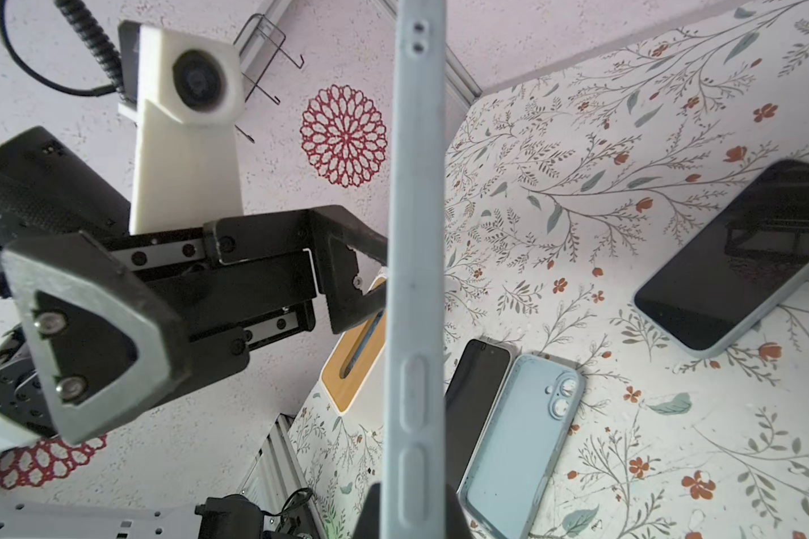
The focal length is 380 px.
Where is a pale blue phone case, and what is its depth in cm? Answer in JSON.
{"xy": [415, 254], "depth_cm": 7.4}
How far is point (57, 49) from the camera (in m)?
0.514
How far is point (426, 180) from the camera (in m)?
0.076
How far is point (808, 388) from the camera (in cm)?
23.0
